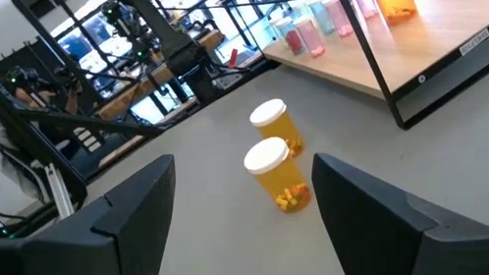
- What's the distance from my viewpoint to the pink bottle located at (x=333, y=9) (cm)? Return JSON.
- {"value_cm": 47.7}
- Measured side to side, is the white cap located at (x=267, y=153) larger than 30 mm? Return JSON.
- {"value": true}
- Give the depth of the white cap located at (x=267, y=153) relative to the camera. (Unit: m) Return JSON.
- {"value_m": 0.314}
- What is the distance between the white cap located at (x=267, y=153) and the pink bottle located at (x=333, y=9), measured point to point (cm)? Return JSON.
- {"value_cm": 28.5}
